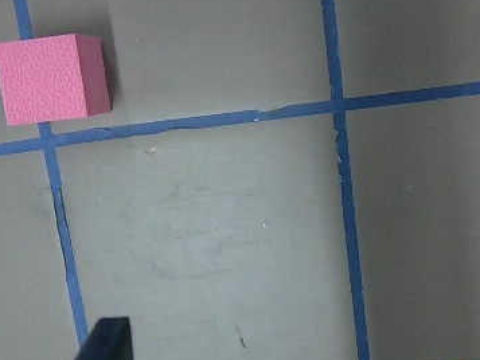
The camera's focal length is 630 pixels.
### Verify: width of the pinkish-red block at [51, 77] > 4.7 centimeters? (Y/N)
Y

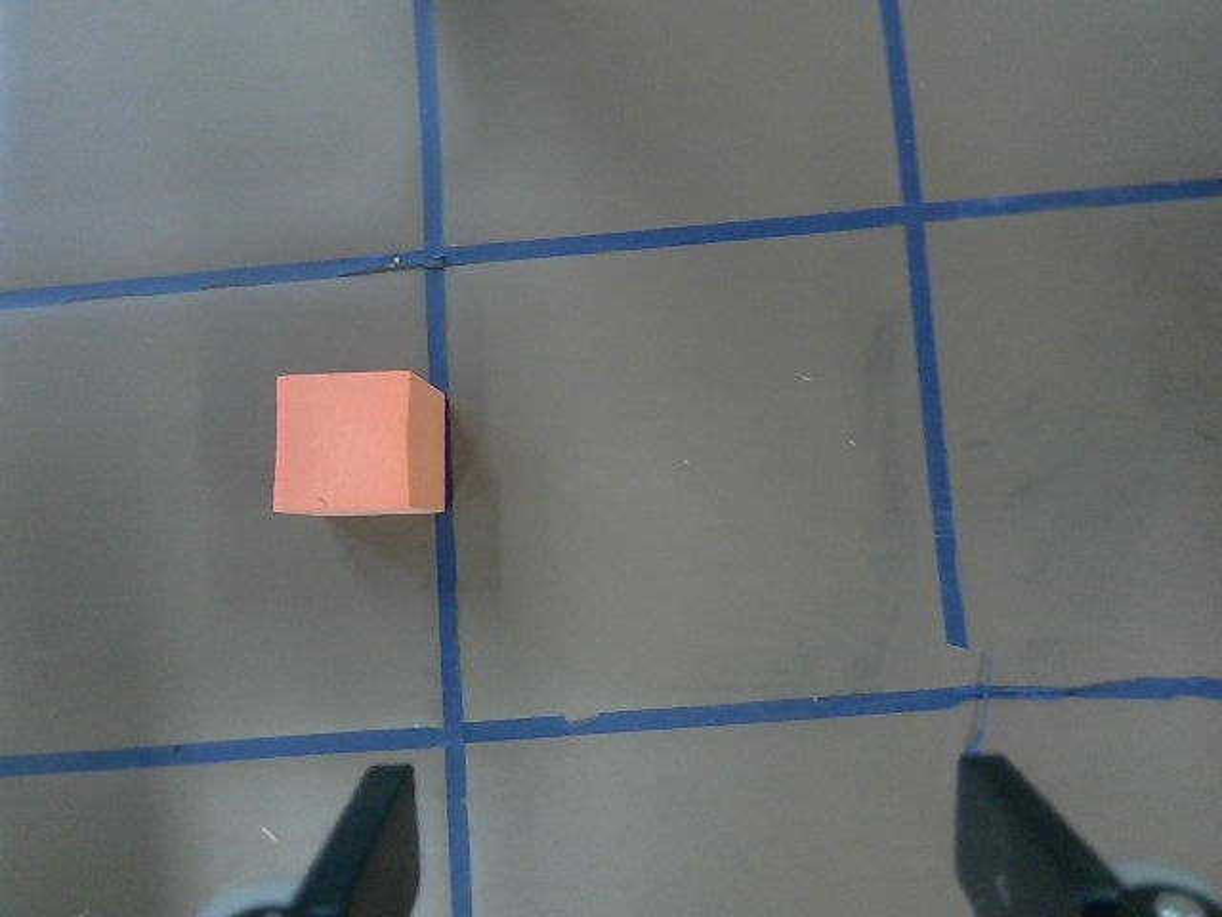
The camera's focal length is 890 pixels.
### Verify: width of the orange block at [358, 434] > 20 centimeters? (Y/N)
N

